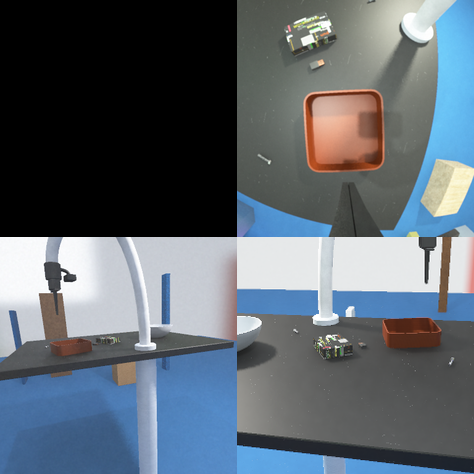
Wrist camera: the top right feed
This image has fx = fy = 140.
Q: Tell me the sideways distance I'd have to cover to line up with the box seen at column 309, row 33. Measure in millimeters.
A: Left: 75mm.
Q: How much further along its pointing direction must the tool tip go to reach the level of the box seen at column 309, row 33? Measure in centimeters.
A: 13.1cm.
